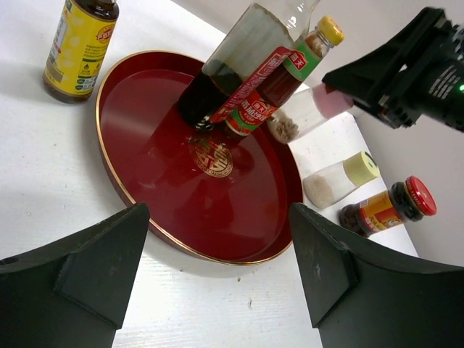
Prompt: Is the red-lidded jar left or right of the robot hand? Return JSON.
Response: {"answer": "right"}

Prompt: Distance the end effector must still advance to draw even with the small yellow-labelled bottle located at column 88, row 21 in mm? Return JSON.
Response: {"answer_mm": 150}

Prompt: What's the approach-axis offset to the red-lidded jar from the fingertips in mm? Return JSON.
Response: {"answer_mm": 158}

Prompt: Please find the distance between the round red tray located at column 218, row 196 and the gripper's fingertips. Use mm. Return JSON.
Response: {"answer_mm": 195}

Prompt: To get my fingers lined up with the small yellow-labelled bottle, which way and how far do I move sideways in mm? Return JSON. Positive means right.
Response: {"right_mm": -103}

